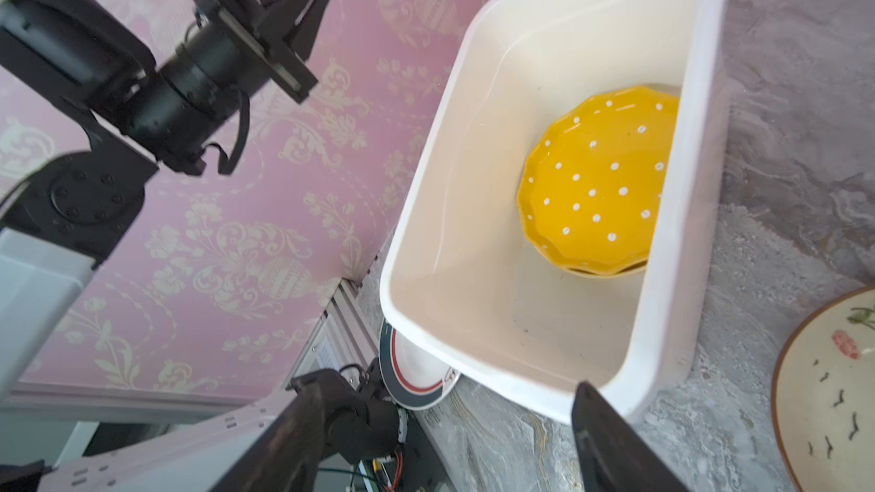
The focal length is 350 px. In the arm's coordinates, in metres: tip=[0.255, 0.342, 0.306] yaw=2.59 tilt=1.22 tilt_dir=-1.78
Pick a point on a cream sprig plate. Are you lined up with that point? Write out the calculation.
Cream sprig plate: pixel (861, 386)
Going straight down, the gripper lands at: (695, 443)
Gap right in the image ~ 0.105 m
Gap up in the image ~ 0.024 m
Image right, in the arm's axes = (cos(yaw), sin(yaw)) = (cos(2.59), sin(2.59)) = (-0.852, 0.524)
Image up, in the arm's axes = (-sin(yaw), cos(yaw)) = (-0.524, -0.852)
Move = gap right * image right + gap up * image up = 0.105 * (-0.852, 0.524) + 0.024 * (-0.524, -0.852) = (-0.102, 0.035) m
Target = tip + move = (0.255, 0.342) + (-0.102, 0.035) = (0.153, 0.377) m
Length of the move = sqrt((-0.102)**2 + 0.035**2) = 0.108 m
Lined up (within 0.02 m)? 0.108 >= 0.02, so no
